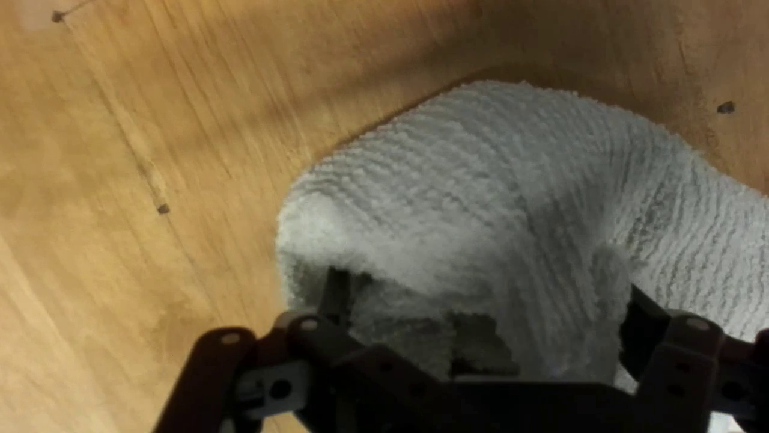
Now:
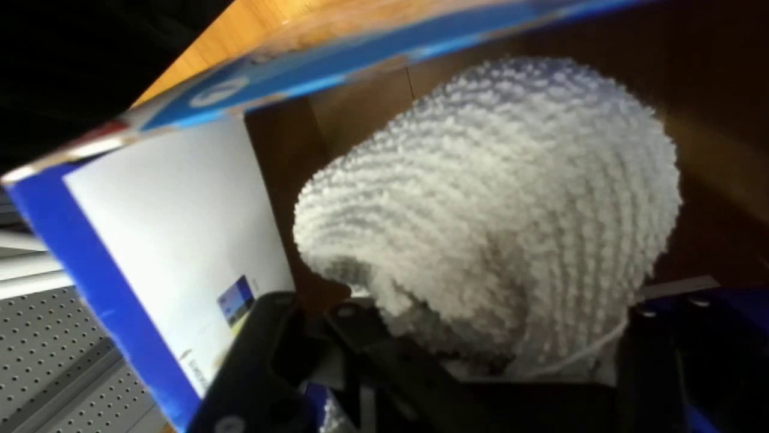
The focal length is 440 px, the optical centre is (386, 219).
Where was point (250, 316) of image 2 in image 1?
on the gripper
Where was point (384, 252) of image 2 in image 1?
moved
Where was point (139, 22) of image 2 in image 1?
out of view
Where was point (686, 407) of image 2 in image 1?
on the gripper
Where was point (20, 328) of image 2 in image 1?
out of view
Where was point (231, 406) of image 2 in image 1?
on the gripper
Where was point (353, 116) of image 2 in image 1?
out of view
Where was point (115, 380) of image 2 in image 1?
out of view
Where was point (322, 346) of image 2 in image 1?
on the gripper
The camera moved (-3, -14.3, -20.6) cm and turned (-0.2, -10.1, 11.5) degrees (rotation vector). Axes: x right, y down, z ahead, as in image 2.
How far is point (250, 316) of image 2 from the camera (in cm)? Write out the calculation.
Same point in image 1: it moves with the camera, so can't triangulate
Depth: about 11.8 cm
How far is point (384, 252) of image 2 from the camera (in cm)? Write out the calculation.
Same point in image 1: it moved, so can't triangulate
Depth: about 12.4 cm
